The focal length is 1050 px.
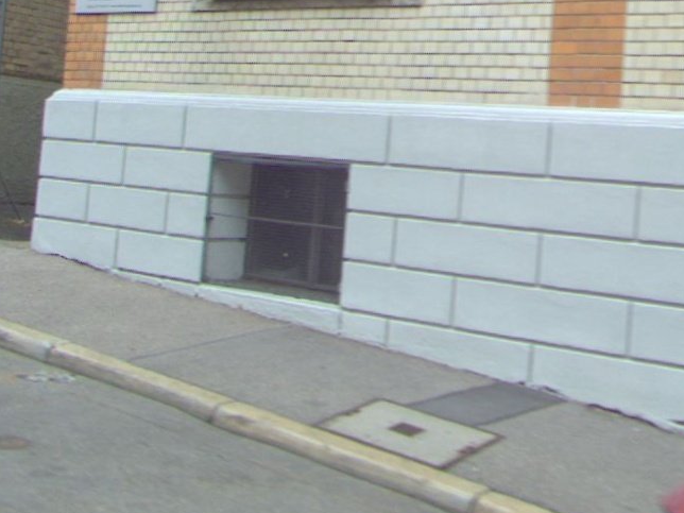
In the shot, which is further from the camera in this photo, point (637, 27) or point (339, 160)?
point (339, 160)

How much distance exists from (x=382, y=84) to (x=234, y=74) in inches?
56.0

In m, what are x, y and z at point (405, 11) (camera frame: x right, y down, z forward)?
(0.42, -1.56, 6.86)

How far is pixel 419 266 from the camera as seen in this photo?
22.0ft

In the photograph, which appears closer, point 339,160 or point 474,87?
point 474,87

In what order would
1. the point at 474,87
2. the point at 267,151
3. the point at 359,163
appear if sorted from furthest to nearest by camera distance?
the point at 267,151 → the point at 359,163 → the point at 474,87

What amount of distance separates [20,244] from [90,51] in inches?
72.6

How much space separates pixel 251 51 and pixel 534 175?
2623mm

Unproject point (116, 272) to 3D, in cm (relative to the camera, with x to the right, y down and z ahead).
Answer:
(-170, 9, 865)

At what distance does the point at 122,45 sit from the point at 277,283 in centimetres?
235

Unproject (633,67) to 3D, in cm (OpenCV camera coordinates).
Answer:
(167, -104, 581)

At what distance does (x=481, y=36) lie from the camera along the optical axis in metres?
6.50

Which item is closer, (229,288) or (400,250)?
(400,250)

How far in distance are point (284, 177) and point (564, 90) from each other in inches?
91.4

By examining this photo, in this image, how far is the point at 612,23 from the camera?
19.2ft

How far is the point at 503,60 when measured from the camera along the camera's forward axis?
21.0 feet

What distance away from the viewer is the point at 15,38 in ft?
40.1

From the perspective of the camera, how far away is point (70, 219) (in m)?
9.01

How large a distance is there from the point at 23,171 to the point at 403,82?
22.5 ft

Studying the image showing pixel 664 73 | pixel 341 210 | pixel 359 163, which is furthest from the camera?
pixel 341 210

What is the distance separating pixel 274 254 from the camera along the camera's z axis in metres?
7.76

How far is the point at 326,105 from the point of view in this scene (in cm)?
727

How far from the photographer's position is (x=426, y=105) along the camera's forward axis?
6753mm
